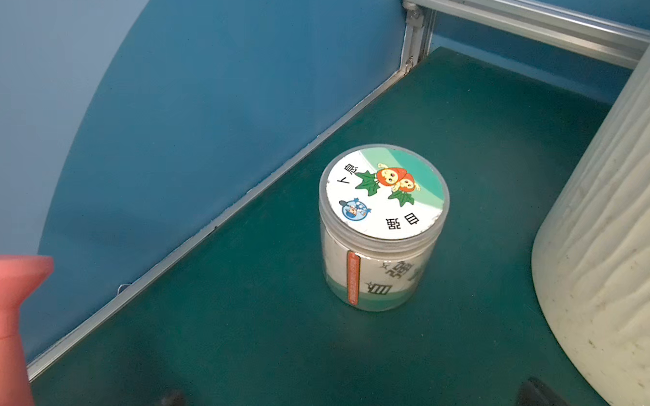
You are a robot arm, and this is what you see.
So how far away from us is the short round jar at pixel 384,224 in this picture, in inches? 7.4
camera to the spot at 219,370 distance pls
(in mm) 222
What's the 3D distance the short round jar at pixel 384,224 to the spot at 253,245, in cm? 13.8
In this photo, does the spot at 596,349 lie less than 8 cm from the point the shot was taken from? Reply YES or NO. NO
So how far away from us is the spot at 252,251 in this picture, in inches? 11.0
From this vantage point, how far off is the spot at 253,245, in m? 0.285
